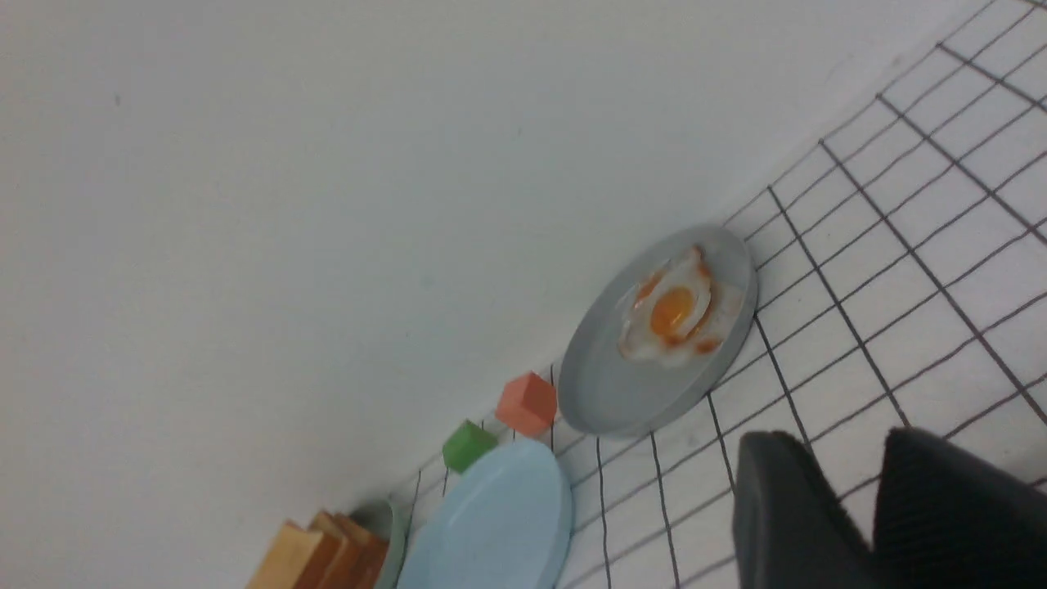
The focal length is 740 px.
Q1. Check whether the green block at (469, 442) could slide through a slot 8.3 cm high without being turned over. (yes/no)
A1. Yes.

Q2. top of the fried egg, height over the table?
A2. About 2.4 cm.

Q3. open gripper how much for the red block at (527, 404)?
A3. About 4.7 cm.

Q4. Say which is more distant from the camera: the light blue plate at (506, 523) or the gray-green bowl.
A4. The gray-green bowl.

